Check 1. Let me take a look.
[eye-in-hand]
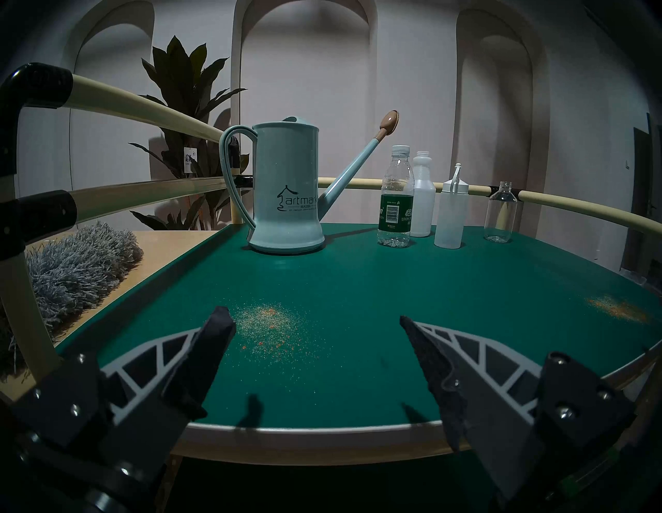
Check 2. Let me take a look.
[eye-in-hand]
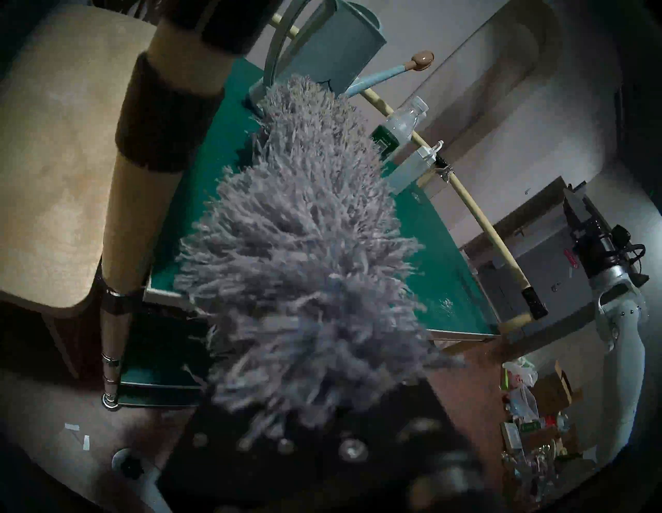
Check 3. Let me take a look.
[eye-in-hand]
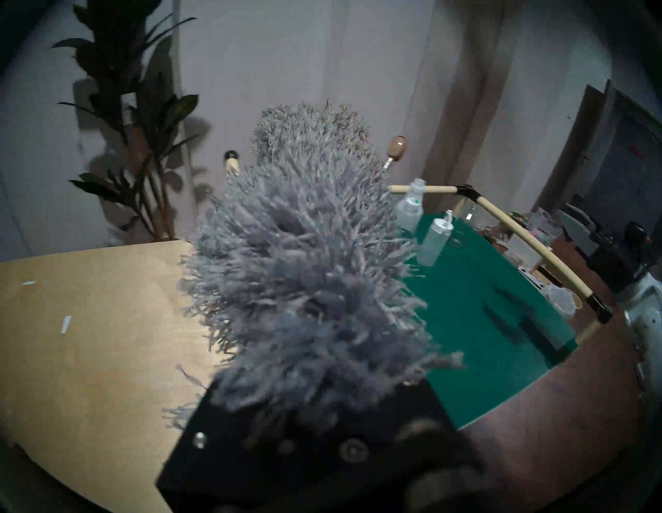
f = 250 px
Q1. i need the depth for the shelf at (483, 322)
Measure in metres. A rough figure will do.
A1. About 0.5 meters

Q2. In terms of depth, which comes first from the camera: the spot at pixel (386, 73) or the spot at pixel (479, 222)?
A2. The spot at pixel (386, 73)

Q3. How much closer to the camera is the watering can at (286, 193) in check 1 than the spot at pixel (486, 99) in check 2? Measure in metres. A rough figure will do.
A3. 1.3 meters

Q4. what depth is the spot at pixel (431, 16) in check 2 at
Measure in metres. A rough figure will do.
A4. About 1.1 meters

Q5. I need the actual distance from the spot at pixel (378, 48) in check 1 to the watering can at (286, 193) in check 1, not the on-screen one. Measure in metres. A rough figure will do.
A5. About 1.4 meters

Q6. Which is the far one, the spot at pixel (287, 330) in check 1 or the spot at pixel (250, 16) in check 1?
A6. The spot at pixel (250, 16) in check 1

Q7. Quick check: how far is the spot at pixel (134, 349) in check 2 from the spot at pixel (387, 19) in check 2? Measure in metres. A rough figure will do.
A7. About 1.6 meters

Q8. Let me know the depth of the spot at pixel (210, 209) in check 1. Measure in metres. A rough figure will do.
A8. About 1.4 meters

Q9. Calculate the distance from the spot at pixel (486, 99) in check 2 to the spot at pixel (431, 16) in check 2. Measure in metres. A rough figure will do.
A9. About 1.0 meters

